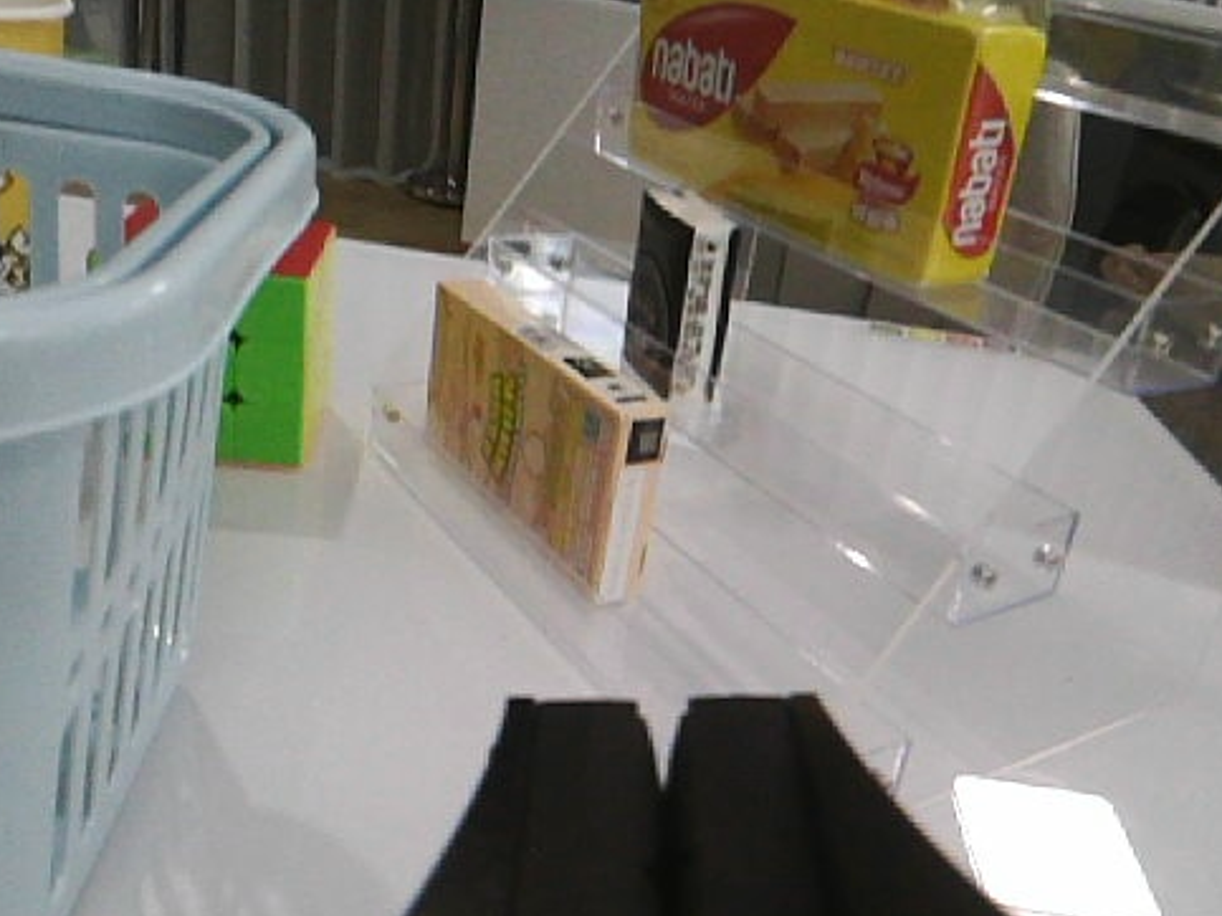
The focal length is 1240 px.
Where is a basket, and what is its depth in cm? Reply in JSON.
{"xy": [31, 332], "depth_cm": 20.0}
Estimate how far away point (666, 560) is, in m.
0.55
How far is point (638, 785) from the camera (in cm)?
9.9
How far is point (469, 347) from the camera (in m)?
0.56
